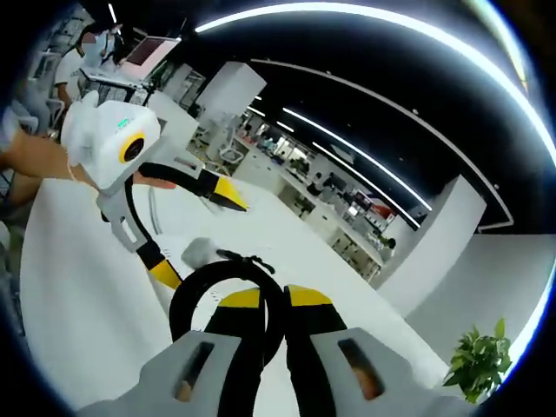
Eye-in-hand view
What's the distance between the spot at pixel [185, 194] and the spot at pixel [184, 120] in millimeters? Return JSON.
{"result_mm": 1815}
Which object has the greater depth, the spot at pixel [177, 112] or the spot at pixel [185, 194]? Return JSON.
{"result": "spot at pixel [177, 112]"}
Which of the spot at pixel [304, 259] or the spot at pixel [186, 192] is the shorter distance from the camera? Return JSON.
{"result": "spot at pixel [186, 192]"}
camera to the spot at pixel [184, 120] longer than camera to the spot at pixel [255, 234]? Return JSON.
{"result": true}
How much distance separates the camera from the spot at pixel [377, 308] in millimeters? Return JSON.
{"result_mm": 649}
